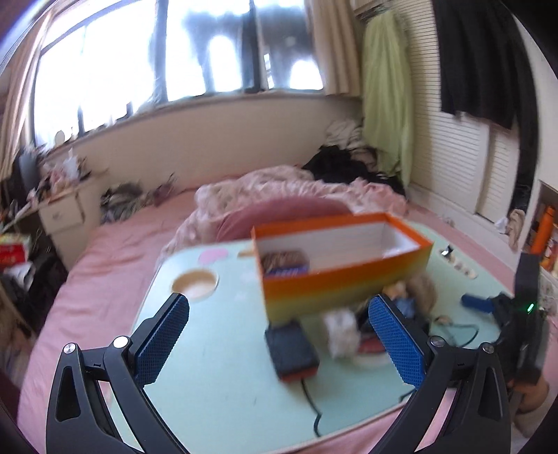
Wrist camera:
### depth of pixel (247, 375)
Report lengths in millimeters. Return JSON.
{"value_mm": 189}

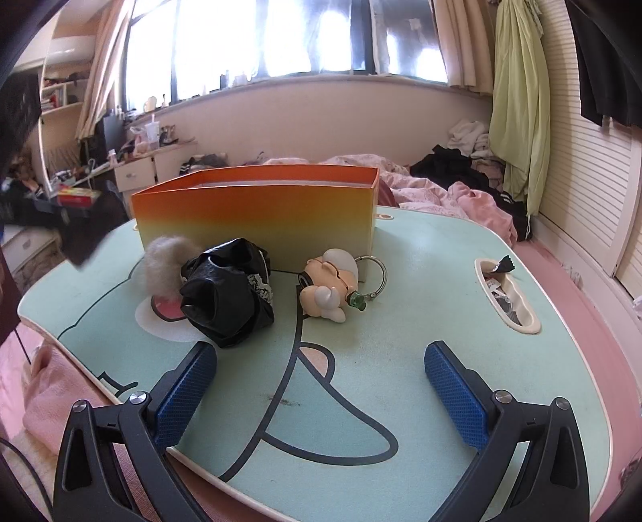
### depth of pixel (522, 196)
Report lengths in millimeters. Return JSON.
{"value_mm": 774}

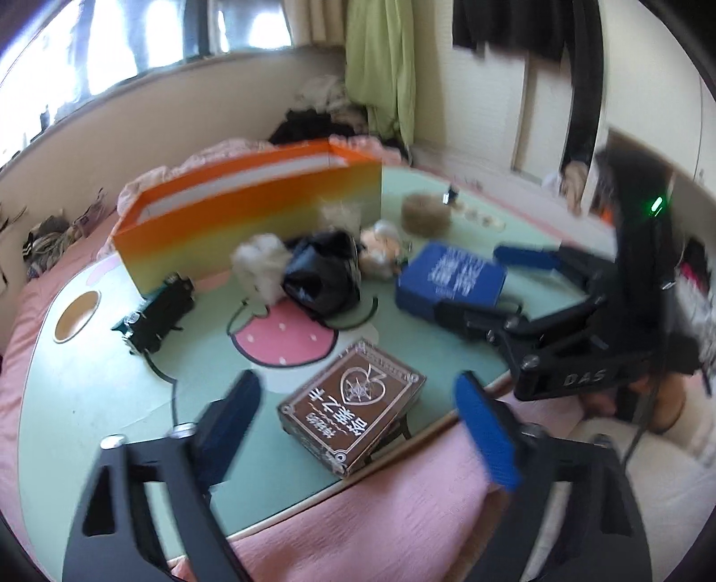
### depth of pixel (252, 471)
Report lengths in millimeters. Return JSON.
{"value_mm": 107}

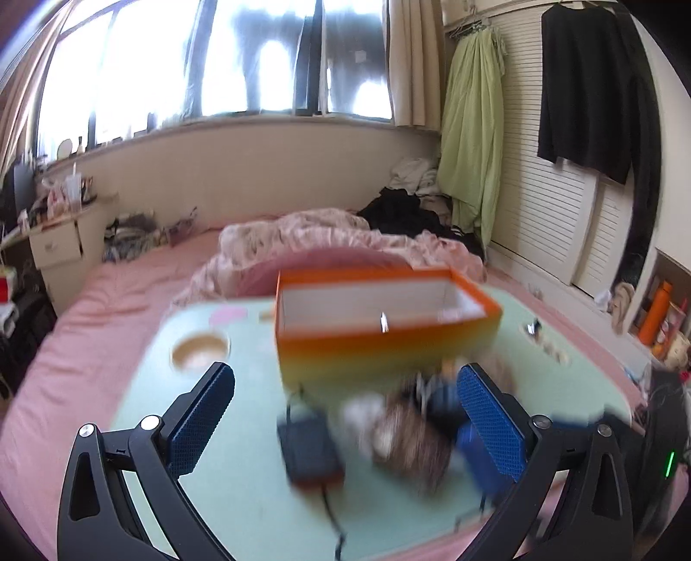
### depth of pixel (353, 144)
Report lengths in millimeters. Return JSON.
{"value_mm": 1269}

